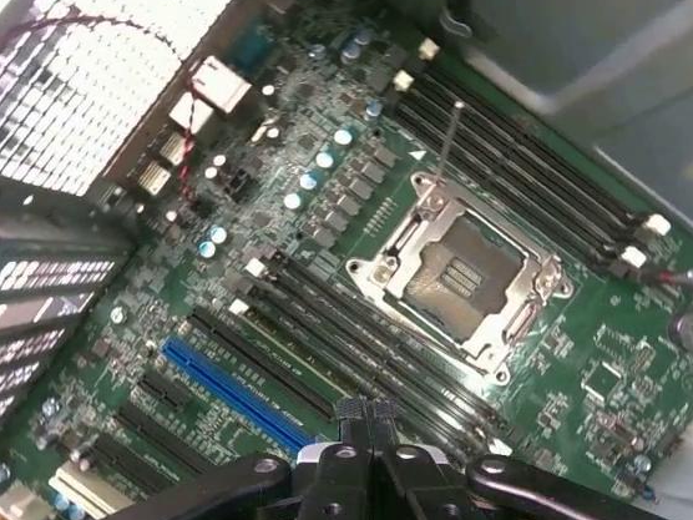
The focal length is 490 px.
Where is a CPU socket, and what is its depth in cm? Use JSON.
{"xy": [459, 277], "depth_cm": 25.3}
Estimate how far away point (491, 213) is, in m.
0.255
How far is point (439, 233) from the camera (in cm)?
24.9
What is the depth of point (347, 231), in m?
0.254
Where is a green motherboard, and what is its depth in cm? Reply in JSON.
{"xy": [592, 398], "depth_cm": 25.5}
